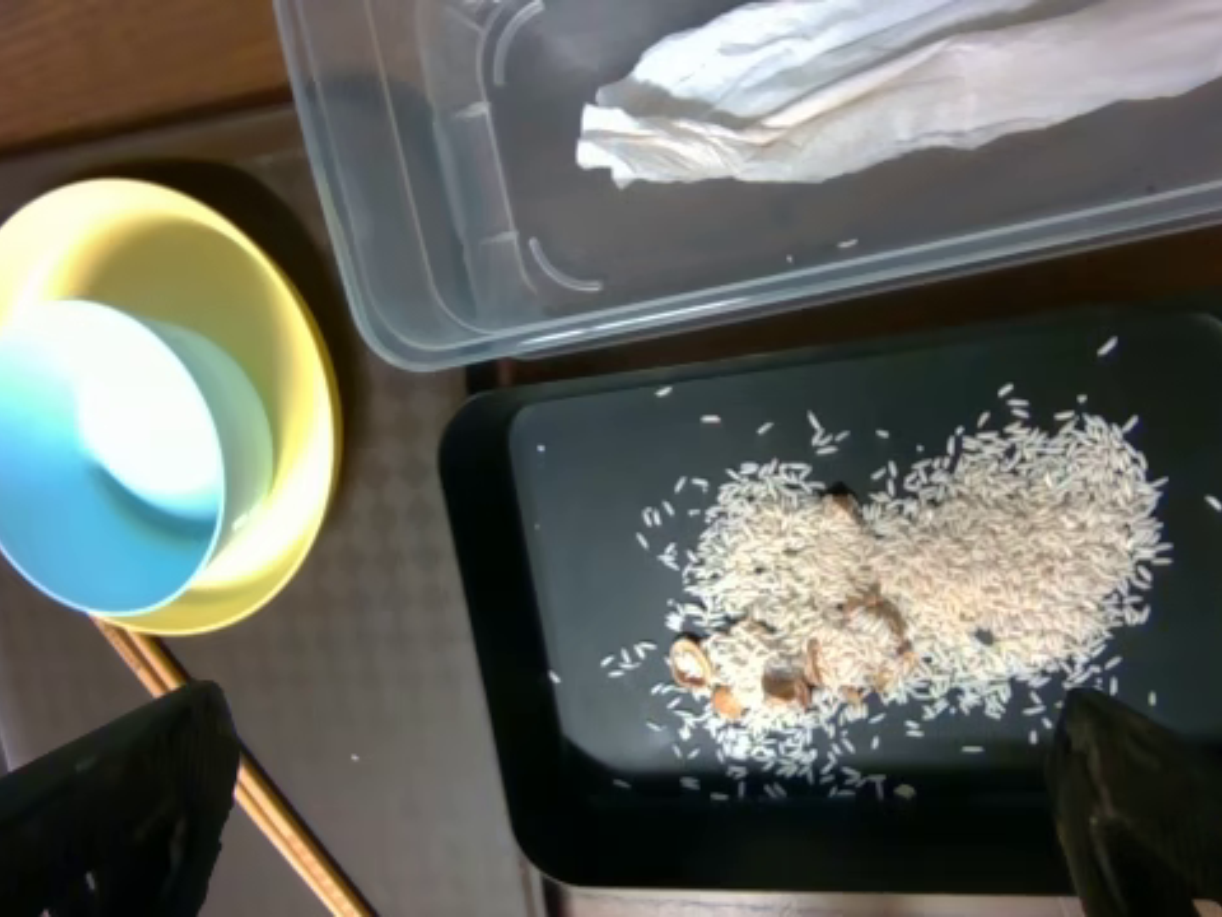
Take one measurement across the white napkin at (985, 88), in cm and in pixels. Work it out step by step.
True span ≈ 17.8 cm
Endpoints: (596, 94), (1199, 86)
Span in the image = √((1199 - 596)² + (94 - 86)²) = 603 px
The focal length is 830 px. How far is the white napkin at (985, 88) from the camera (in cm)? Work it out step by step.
Distance = focal length × true span / span in the image = 830 × 17.8 / 603 = 24.5 cm
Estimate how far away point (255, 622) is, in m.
0.362
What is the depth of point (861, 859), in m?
0.301
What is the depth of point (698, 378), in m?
0.298
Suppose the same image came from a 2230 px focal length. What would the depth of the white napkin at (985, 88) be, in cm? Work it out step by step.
Distance = focal length × true span / span in the image = 2230 × 17.8 / 603 = 65.8 cm
